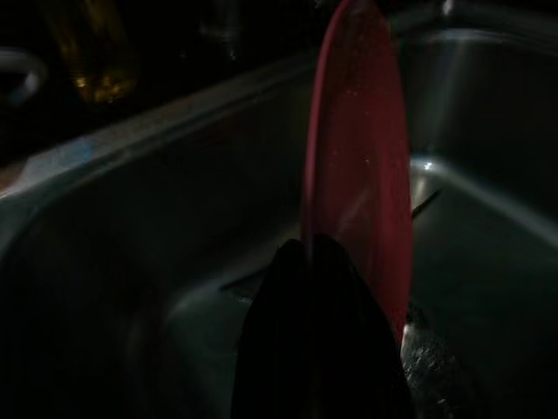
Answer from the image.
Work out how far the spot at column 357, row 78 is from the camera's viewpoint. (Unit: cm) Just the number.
16.5
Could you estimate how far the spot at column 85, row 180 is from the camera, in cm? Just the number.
25.8
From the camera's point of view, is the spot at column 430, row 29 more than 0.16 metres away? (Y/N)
Y
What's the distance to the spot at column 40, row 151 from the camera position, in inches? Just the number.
10.2
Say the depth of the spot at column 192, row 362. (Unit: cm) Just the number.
34.3
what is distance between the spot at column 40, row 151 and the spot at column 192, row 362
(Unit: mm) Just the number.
229
